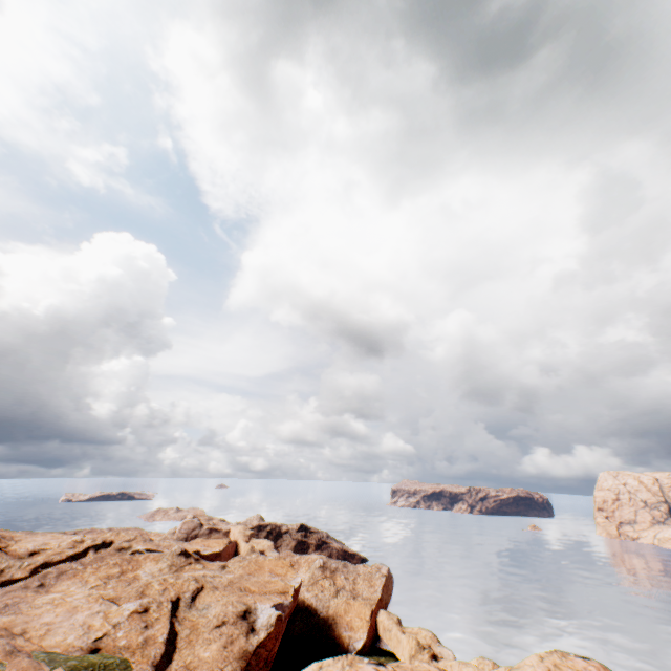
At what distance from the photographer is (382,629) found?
5050 cm

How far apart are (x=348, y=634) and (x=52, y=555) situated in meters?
52.8

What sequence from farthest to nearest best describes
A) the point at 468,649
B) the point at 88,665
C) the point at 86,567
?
the point at 468,649, the point at 86,567, the point at 88,665

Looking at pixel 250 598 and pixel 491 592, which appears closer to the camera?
pixel 250 598

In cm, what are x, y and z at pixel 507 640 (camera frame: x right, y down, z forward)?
(2919, 5155, 5678)

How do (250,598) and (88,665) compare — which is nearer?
(88,665)

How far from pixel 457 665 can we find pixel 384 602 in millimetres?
17740

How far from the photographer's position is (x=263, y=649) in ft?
108

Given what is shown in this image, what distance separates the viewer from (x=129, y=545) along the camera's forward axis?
203 ft

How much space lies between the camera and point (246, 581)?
157 ft

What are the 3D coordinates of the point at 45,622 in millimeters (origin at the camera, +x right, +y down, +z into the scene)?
(-28703, 28392, 33219)

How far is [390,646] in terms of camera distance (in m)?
48.3

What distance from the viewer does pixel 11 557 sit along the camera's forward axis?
5697 cm

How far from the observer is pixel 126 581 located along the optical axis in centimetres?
4809

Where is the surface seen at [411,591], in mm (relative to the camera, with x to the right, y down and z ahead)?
(17304, 58355, 76375)

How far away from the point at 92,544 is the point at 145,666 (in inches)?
1925

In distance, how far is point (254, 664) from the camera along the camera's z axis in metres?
31.8

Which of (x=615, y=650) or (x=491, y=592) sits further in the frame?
(x=491, y=592)

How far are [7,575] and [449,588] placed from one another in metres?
85.1

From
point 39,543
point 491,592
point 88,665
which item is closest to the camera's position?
point 88,665

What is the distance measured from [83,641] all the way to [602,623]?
85.9 m

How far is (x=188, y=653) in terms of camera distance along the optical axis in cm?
3222

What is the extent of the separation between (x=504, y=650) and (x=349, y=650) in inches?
1030
